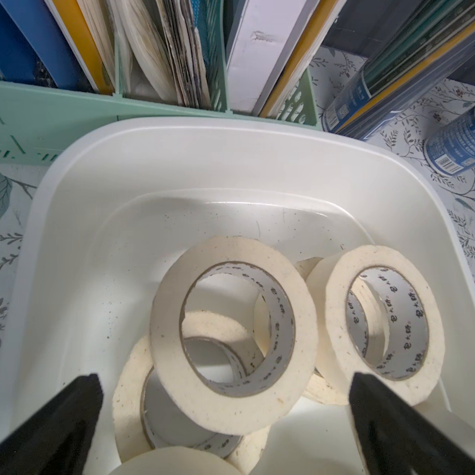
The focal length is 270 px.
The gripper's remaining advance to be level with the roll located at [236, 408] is 3.7 cm.
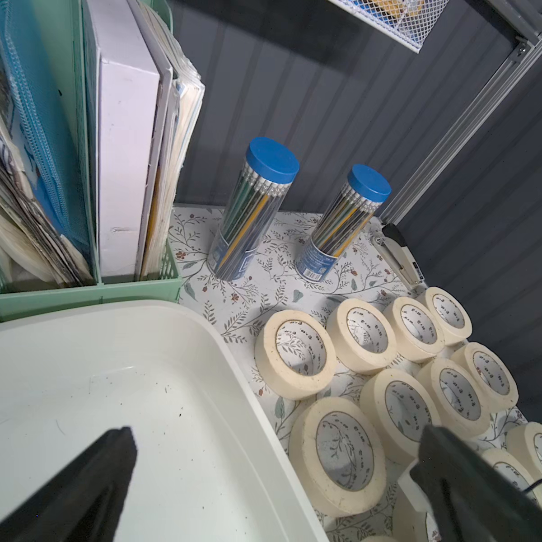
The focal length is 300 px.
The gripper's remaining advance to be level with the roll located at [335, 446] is 18.3 cm.
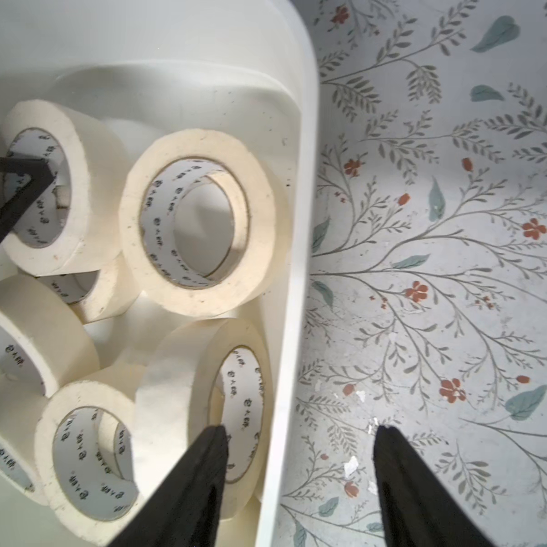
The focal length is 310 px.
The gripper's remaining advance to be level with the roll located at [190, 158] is 14.9 cm.
